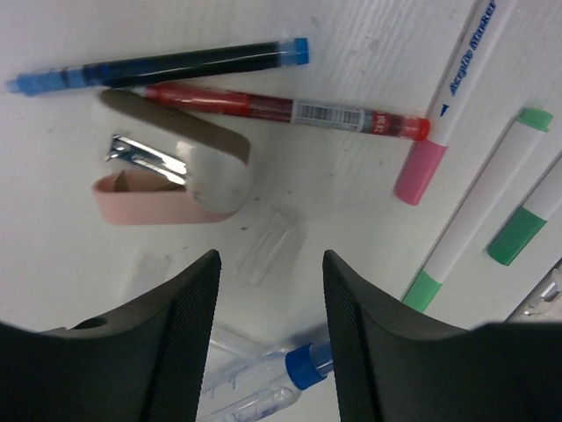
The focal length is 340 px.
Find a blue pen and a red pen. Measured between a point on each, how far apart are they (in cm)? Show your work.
Blue pen: at (147, 70), depth ≈ 12.7 cm
Red pen: at (196, 98), depth ≈ 13.4 cm
Gap across the image ≈ 1.9 cm
Depth gap = 13.4 - 12.7 = 0.7 cm
Total distance = sqrt(gap across the image^2 + depth gap^2) = sqrt(1.9^2 + 0.7^2) = 2.0 cm
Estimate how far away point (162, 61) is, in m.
0.126
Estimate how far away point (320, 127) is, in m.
0.146
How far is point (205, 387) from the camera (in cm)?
22.7
